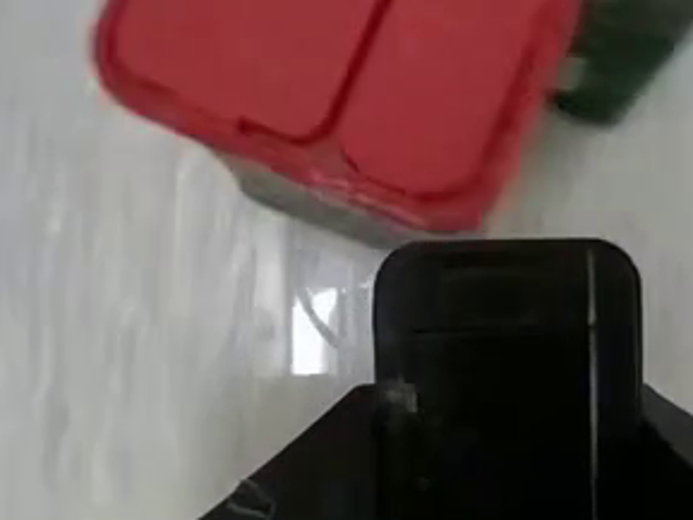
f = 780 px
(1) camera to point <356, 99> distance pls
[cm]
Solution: 11.5 cm
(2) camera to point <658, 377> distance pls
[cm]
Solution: 18.5 cm
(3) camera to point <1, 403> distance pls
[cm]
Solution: 20.9 cm
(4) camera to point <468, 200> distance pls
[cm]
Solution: 11.3 cm
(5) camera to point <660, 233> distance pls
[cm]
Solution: 18.8 cm
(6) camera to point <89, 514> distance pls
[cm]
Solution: 20.3 cm
